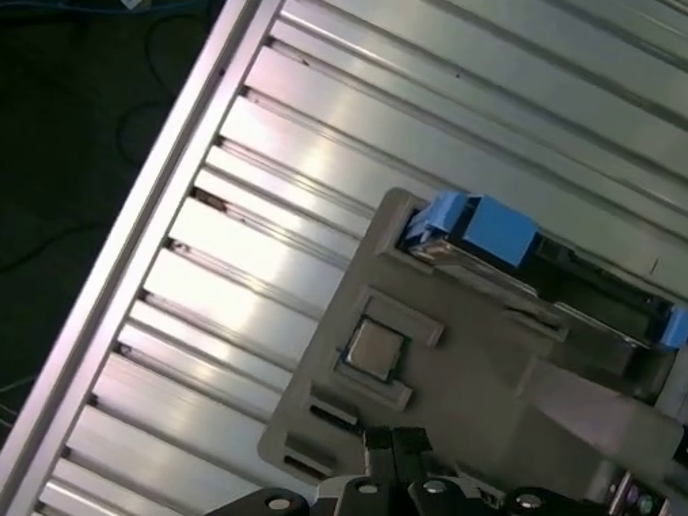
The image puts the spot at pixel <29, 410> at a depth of 14.7 in.
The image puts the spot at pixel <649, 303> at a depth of 8.8 in.
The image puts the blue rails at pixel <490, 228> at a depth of 8.6 in.
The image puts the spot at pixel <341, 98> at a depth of 15.0 in.
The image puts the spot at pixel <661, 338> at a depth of 8.7 in.
